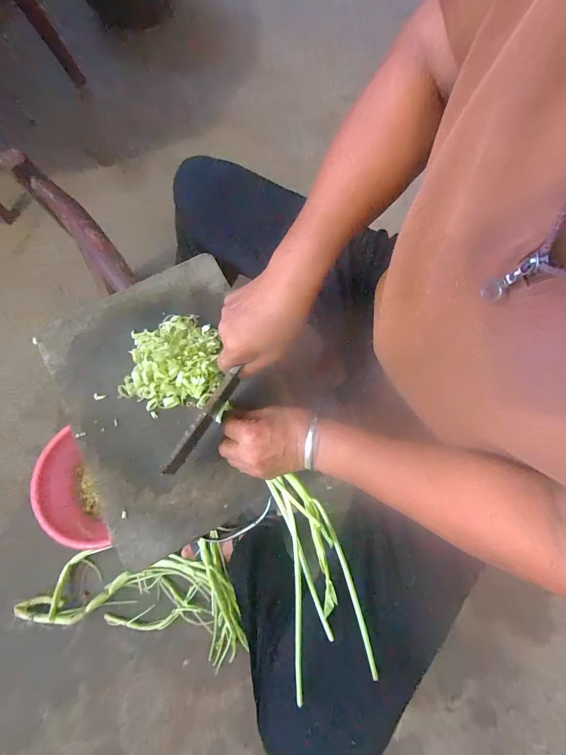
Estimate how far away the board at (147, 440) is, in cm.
42.3
